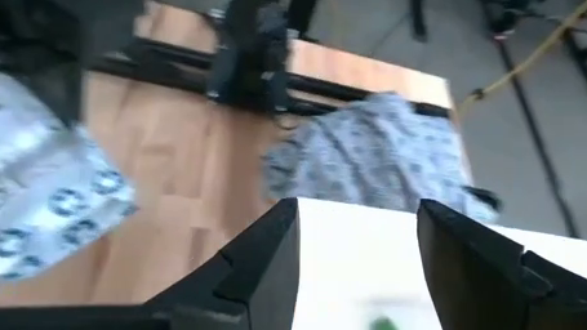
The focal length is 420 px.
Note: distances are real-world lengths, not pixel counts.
How far apart, point to point, are point <189, 164> and point <470, 59>? Round it. Say it as you would aloud. Two hundred thirty-four centimetres
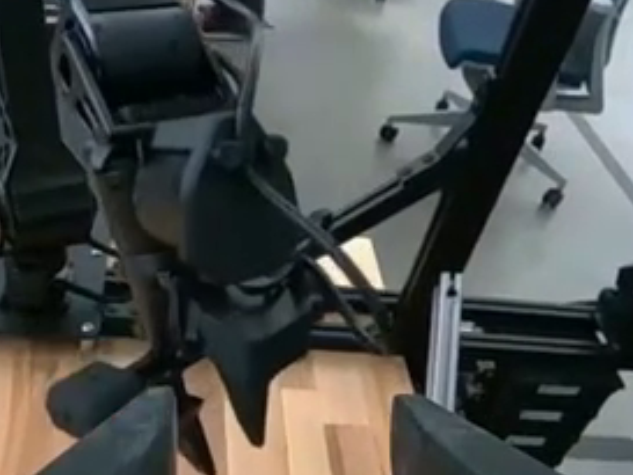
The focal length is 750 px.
How far apart, point to point, are point <216, 119> and point <569, 242>? Round it. Say it as you would aloud. Two hundred fifty-six centimetres
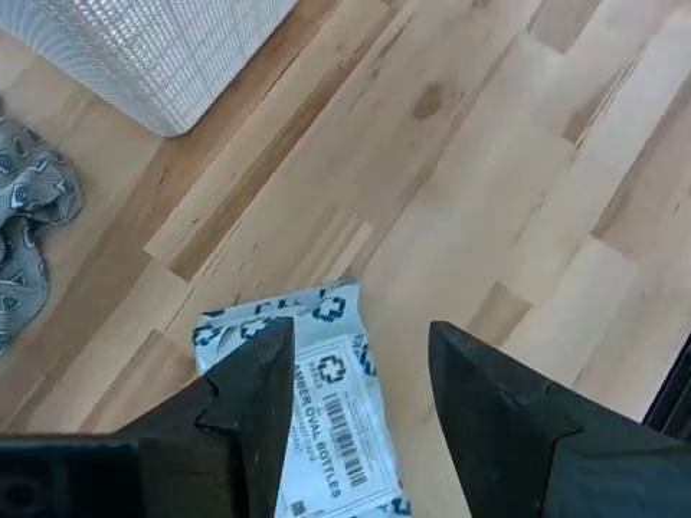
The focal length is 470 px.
How far apart, point to point, are point <13, 46> and point <98, 402>? Round it. Say it as you would aloud. Thirty centimetres
